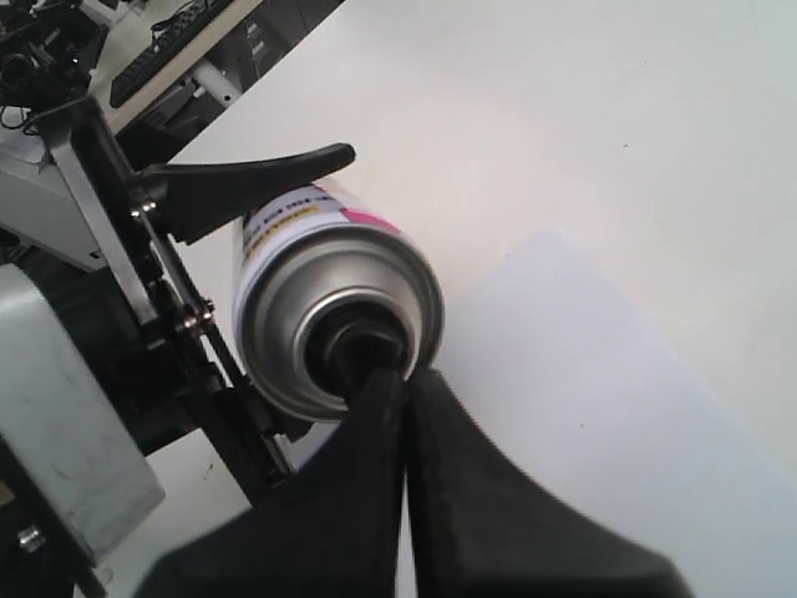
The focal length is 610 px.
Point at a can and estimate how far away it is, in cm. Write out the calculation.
Location: (321, 261)
Opposite edges: (239, 351), (411, 243)
Size in the image = sqrt((411 - 239)^2 + (351 - 243)^2) = 203 px
True size: about 5.8 cm
Distance = focal length * true size / size in the image = 610 * 5.8 / 203 = 17.4 cm
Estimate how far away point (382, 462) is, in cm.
8.1
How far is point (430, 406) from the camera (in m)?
0.098
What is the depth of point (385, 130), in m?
0.542
